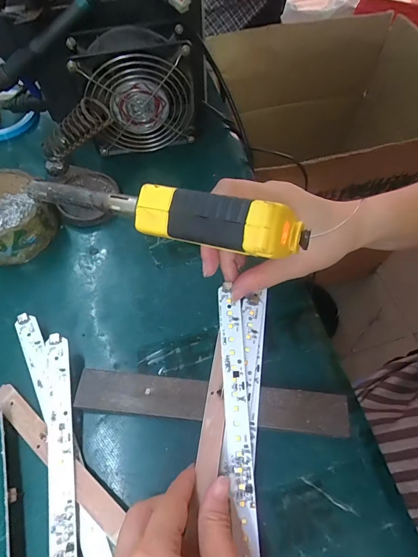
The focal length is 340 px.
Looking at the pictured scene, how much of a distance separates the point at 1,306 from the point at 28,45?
24.3 centimetres

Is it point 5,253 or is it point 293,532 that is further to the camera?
point 5,253

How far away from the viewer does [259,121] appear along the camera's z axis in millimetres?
963

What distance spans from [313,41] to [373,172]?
0.343 meters

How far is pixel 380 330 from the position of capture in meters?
1.015

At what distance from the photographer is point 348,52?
789mm

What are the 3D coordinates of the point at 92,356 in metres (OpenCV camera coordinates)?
(-0.101, 0.068, 0.297)

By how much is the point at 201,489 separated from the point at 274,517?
0.197ft

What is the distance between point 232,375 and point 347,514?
12.4 cm

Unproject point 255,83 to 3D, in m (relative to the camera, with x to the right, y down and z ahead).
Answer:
(0.119, -0.496, 0.868)

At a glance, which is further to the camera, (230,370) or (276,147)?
(276,147)

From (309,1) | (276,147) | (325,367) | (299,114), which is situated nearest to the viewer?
(325,367)

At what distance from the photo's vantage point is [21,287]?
330mm

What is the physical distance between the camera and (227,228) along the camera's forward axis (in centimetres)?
17.9

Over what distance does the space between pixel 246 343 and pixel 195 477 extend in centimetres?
10.0

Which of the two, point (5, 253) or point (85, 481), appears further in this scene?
point (5, 253)

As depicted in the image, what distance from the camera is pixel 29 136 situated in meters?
0.439

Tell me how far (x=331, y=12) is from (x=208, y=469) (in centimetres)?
132.7

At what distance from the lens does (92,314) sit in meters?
0.316

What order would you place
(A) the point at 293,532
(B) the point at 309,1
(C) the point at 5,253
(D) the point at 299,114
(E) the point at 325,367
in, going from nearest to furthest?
(A) the point at 293,532 < (E) the point at 325,367 < (C) the point at 5,253 < (D) the point at 299,114 < (B) the point at 309,1

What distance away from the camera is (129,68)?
0.325 metres

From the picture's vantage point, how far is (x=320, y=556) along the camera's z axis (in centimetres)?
23.1

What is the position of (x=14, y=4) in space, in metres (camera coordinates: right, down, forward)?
(-0.173, -0.244, 0.305)
